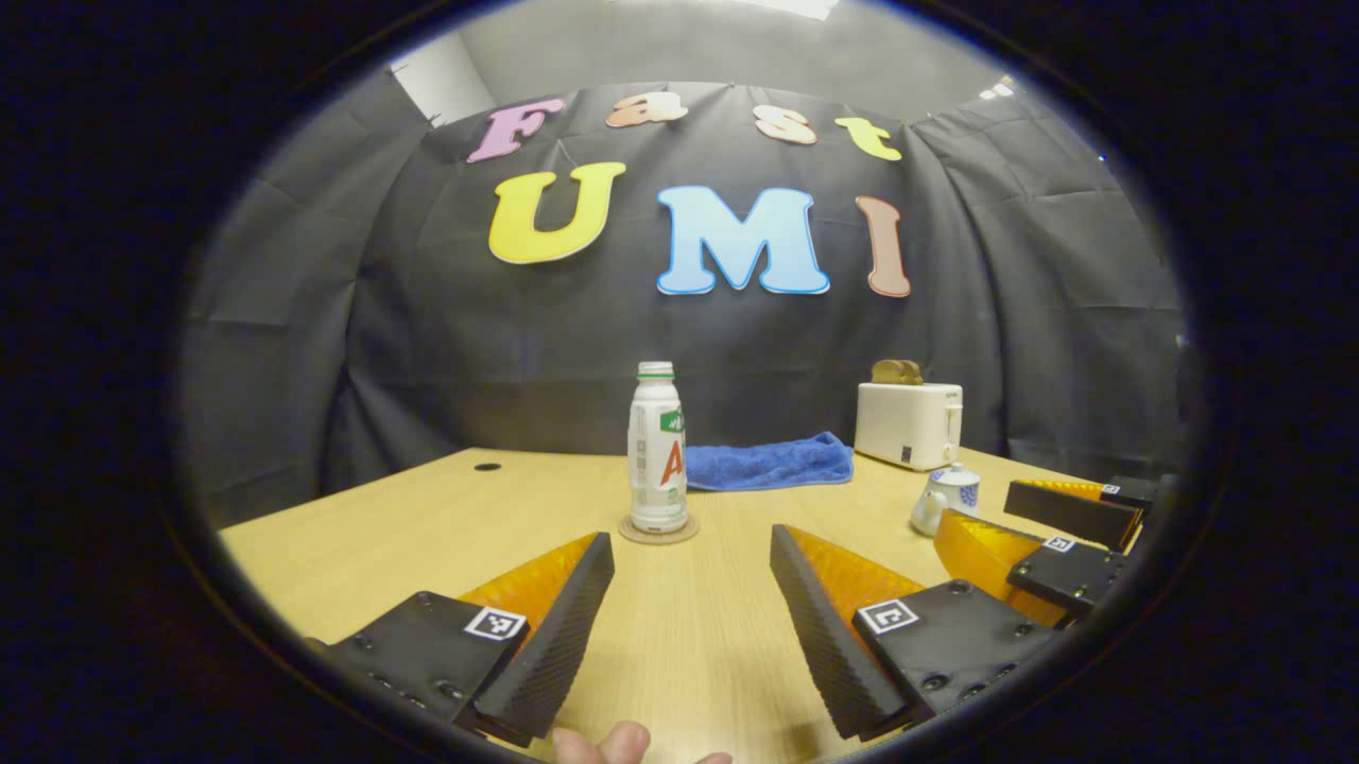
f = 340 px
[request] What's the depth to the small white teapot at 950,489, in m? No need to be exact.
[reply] Depth: 0.26 metres.
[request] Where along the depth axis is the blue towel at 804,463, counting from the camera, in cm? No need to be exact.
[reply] I'd say 56 centimetres.
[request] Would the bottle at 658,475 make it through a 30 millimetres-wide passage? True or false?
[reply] False
